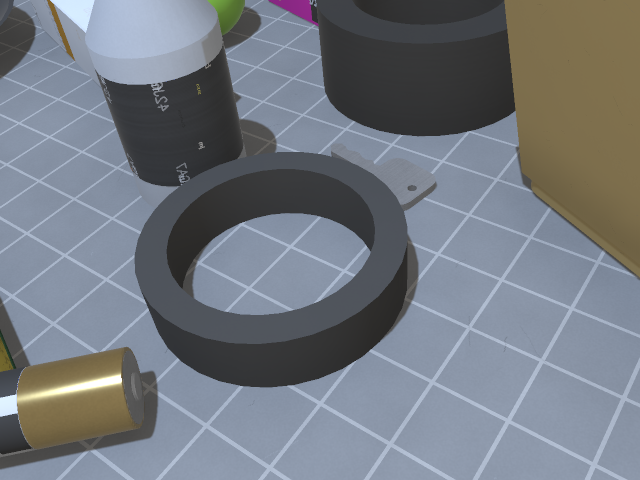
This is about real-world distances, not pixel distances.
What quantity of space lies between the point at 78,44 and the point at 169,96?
0.154 meters

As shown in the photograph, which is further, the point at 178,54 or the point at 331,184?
the point at 331,184

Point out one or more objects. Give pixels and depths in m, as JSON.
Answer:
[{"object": "battery", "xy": [70, 400], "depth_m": 0.197}]

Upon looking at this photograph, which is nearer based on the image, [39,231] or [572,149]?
[572,149]

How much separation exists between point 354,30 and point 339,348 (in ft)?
0.500

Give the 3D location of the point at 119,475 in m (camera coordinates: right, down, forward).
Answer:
(-0.062, 0.072, 0.204)

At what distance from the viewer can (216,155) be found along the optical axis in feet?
0.911

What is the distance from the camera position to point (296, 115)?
0.338 metres

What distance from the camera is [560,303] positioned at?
0.236 m

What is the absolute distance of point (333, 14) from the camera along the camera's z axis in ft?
1.016

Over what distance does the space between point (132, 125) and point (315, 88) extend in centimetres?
12.3

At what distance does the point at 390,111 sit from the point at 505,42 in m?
0.059

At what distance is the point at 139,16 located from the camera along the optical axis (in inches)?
9.28

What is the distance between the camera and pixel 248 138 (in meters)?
0.327

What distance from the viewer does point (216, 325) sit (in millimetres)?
212

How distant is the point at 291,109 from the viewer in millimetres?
343

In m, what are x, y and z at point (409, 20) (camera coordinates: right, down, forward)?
(0.050, -0.123, 0.372)

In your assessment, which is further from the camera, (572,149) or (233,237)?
(233,237)
